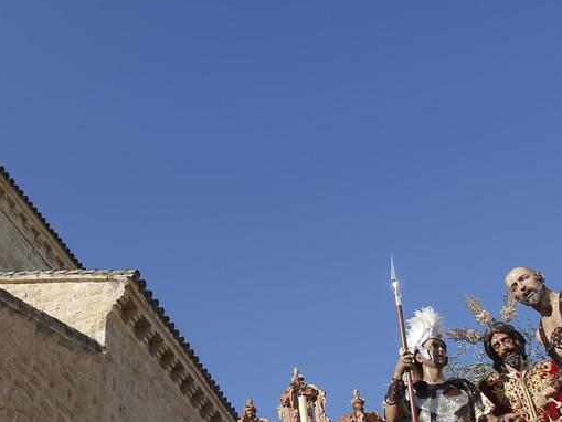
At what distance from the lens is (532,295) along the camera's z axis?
16.3ft

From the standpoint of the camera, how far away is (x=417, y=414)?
4.98m

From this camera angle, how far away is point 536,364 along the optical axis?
197 inches

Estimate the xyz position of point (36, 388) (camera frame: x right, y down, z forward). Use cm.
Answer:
(-312, 225, 838)

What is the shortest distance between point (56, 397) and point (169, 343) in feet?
12.7

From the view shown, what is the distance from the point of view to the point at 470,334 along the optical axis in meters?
5.94

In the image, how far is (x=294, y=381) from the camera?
5.08m

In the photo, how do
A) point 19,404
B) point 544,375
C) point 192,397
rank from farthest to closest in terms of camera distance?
point 192,397 → point 19,404 → point 544,375

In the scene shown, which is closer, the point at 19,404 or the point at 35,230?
the point at 19,404

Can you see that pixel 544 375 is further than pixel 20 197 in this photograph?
No

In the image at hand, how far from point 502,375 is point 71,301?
7.85 meters

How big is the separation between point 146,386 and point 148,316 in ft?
3.85

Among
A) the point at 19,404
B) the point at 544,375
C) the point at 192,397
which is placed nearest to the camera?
the point at 544,375

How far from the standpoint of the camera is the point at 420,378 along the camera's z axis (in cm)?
557

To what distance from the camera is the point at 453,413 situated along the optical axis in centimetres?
487

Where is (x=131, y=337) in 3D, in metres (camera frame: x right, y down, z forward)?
(-2.61, 2.17, 11.62)

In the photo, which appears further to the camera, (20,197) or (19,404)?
(20,197)

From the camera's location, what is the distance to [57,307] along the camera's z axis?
36.8ft

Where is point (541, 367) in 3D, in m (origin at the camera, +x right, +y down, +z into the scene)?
(1.64, 1.00, 4.92)

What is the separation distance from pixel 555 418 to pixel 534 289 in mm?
812

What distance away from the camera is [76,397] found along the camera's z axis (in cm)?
920

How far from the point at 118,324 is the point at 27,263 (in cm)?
514

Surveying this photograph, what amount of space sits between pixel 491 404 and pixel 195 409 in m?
9.80
